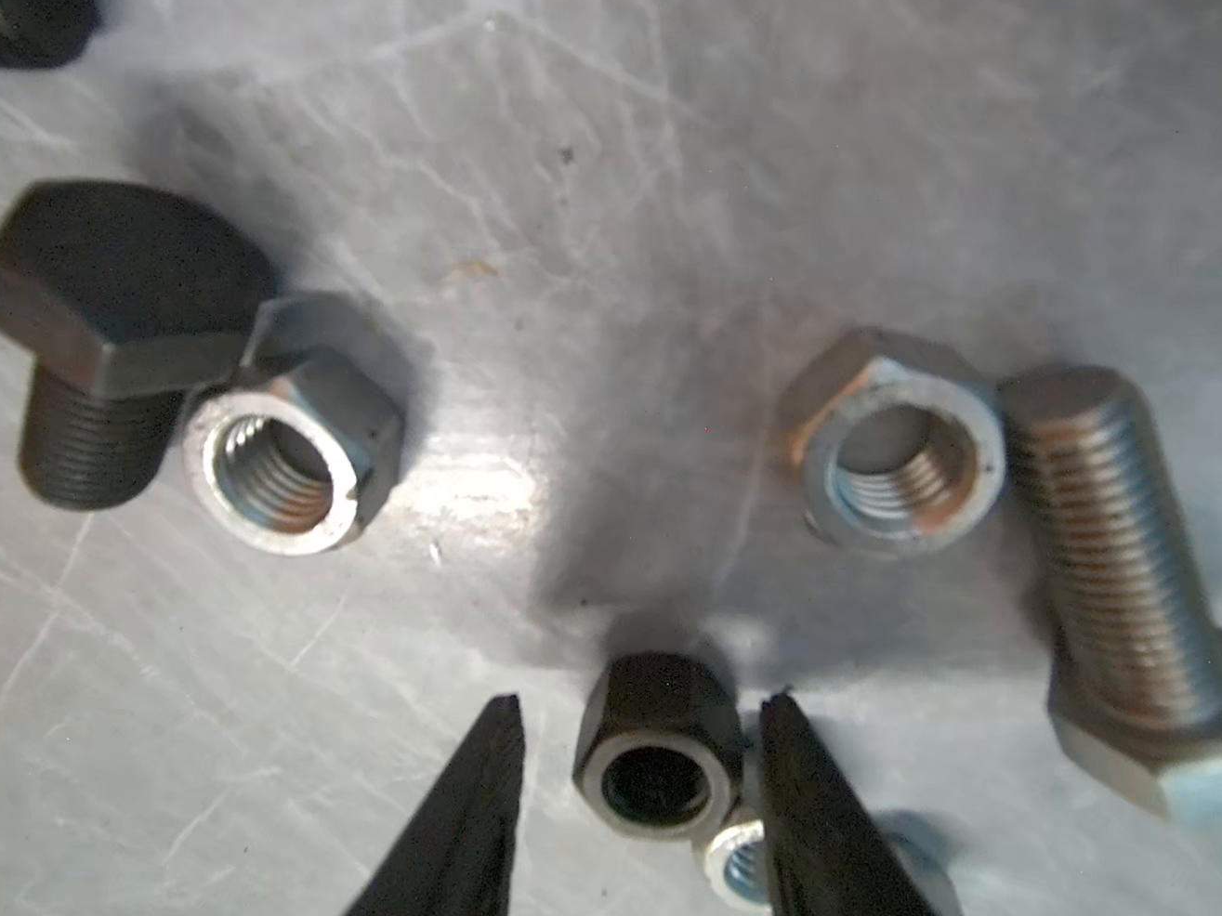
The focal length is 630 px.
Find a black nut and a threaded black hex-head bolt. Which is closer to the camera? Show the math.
Black nut: at (656, 762), depth ≈ 9.9 cm
Threaded black hex-head bolt: at (124, 281), depth ≈ 6.7 cm
Depths: 6.7 < 9.9
Closer: threaded black hex-head bolt
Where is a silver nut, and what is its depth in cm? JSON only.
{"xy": [291, 494], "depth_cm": 9.0}
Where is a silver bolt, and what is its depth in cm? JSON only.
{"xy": [1164, 687], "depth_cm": 7.6}
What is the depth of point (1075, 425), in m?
0.070
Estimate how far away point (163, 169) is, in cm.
8.2
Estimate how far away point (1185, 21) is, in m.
0.067
